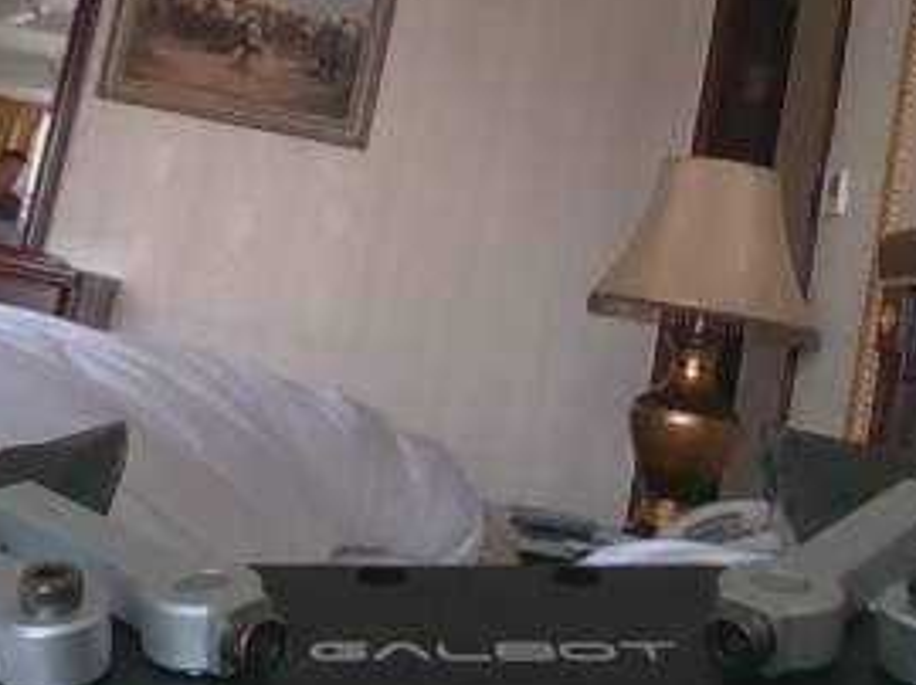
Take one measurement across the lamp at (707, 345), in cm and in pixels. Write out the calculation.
Real size ~ 56.2 cm
Opposite edges: (673, 160), (728, 460)
Size in pixels = sqrt((728 - 673)**2 + (460 - 160)**2) = 305 px
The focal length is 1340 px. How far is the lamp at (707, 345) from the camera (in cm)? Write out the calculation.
Depth = focal length * real size / size in pixels = 1340 * 56.2 / 305 = 246.9 cm
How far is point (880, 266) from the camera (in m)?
2.064
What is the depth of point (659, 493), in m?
2.448
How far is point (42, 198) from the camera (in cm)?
373.1
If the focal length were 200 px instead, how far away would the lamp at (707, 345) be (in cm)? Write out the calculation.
Depth = focal length * real size / size in pixels = 200 * 56.2 / 305 = 36.9 cm
